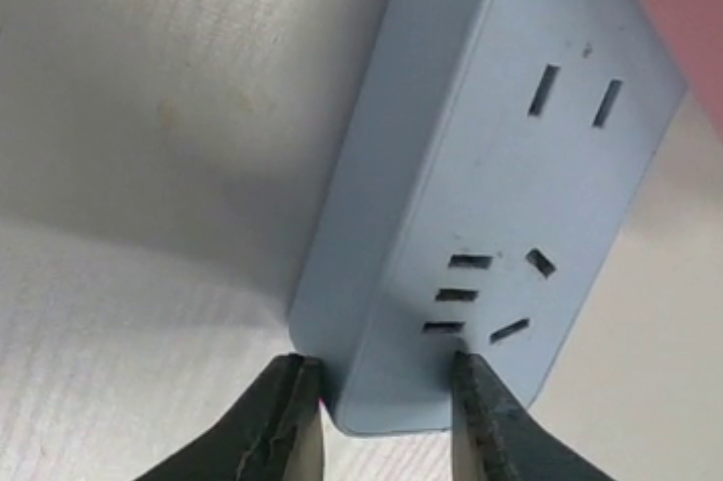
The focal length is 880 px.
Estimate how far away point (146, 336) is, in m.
0.152
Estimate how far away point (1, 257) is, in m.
0.133
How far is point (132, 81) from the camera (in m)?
0.127
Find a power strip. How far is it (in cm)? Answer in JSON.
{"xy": [524, 85], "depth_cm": 12.2}
